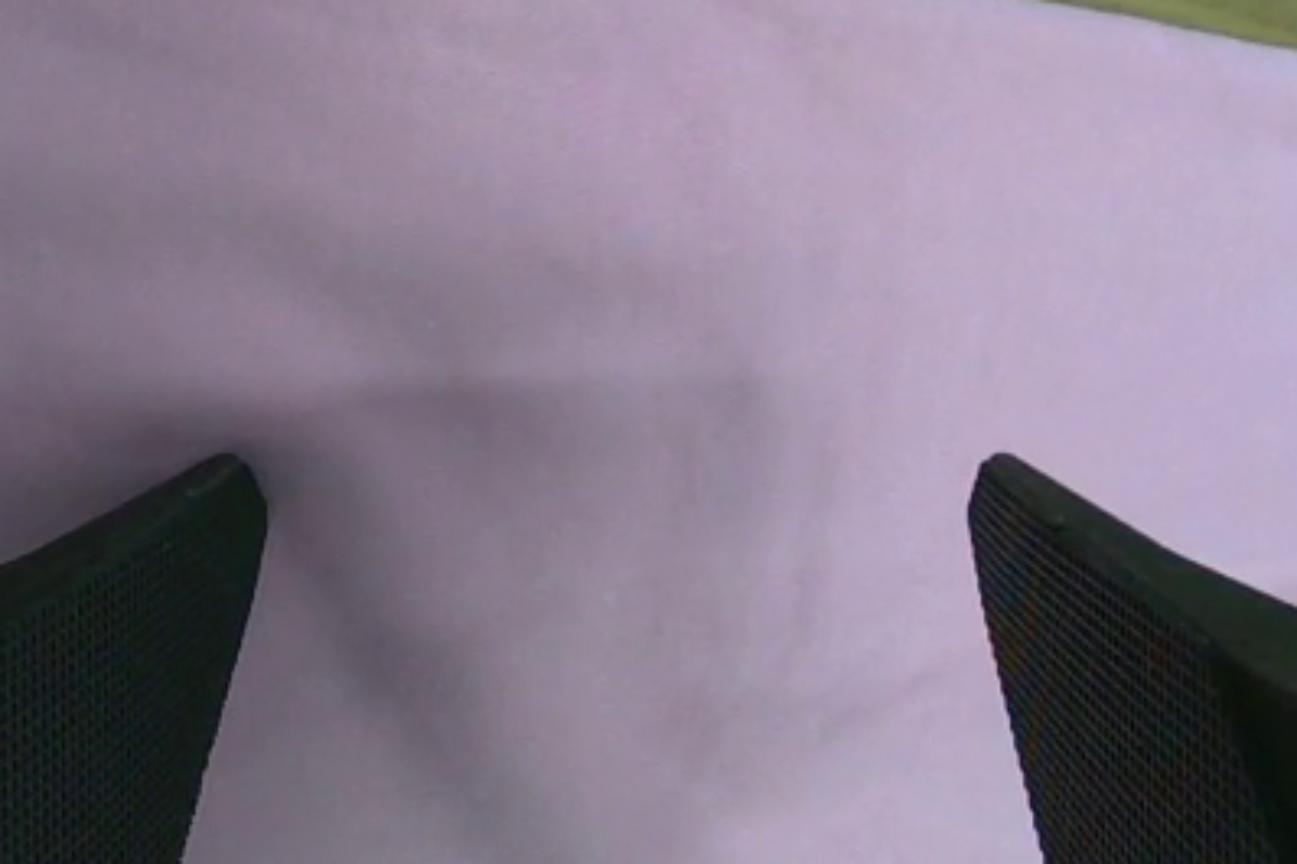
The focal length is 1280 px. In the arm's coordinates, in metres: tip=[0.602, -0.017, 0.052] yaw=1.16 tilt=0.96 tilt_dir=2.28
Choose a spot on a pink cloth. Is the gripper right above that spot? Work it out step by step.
Pink cloth: at (620, 278)
Where the gripper would land: (507, 451)
Error right in the image ~ 0.017 m
Error up in the image ~ 0.024 m
Image right, in the arm's axes = (cos(yaw), sin(yaw)) = (cos(1.16), sin(1.16)) = (0.399, 0.917)
Image up, in the arm's axes = (-sin(yaw), cos(yaw)) = (-0.917, 0.399)
Move = error right * image right + error up * image up = 0.017 * (0.399, 0.917) + 0.024 * (-0.917, 0.399) = (-0.015, 0.025) m
Goal = tip + move = (0.602, -0.017) + (-0.015, 0.025) = (0.587, 0.008) m
Distance to move = sqrt((-0.015)**2 + 0.025**2) = 0.029 m
Lined up (within 0.02 m)? 0.029 >= 0.02, so no
